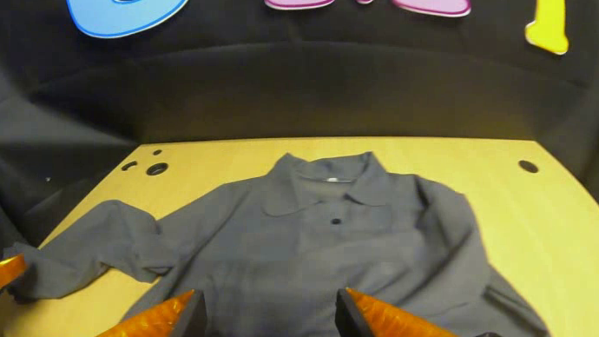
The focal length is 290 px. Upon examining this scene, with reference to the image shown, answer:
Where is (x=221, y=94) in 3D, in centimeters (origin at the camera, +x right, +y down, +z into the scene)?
(-15.5, -17.4, 53.6)

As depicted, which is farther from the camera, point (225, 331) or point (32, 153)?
point (32, 153)

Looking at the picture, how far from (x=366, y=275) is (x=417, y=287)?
6.3 cm

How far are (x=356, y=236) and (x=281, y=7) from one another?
1.382 ft

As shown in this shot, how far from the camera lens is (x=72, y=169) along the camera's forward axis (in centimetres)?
57.8

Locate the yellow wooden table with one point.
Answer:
(564, 240)

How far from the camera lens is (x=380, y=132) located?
1.978ft

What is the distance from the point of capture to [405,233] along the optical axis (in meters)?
0.362

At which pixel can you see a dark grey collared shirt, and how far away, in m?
[330, 240], 0.368 m

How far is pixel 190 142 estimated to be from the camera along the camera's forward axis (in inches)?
26.02

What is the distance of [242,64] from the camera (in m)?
0.480

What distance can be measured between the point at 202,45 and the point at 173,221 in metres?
0.359

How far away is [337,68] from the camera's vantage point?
486mm

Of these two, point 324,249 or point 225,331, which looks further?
point 324,249

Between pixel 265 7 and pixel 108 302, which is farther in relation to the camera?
pixel 265 7

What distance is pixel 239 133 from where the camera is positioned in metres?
0.621

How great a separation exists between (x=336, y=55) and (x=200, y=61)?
0.254 m

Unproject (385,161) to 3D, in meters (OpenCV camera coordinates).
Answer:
(0.170, -0.017, 0.534)

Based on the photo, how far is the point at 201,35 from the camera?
1.396 feet
